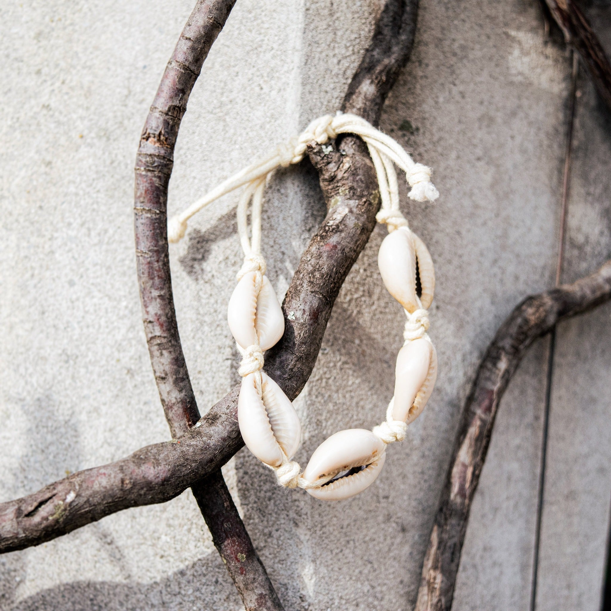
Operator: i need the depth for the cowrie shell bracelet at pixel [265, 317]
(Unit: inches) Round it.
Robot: I'd estimate 7 in.
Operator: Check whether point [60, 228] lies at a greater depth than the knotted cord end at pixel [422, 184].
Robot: Yes
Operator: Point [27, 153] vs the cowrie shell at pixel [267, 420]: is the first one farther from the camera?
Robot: Yes
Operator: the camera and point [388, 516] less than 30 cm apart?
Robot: Yes
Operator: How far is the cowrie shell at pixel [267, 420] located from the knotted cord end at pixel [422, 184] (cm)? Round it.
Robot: About 6 cm apart.
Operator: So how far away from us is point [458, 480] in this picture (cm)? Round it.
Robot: Depth: 22 cm.
